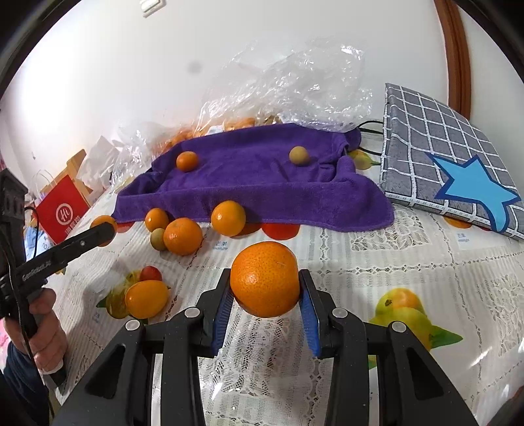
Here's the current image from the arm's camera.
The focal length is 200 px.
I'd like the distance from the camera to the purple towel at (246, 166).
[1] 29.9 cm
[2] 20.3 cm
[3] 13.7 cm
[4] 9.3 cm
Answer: 1
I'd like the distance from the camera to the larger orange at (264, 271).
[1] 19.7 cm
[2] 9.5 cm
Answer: 2
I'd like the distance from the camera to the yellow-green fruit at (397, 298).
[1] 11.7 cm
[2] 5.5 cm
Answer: 1
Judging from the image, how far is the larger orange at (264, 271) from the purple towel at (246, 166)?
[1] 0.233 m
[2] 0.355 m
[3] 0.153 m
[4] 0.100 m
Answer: 1
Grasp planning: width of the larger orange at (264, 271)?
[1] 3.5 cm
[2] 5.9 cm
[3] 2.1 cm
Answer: 1
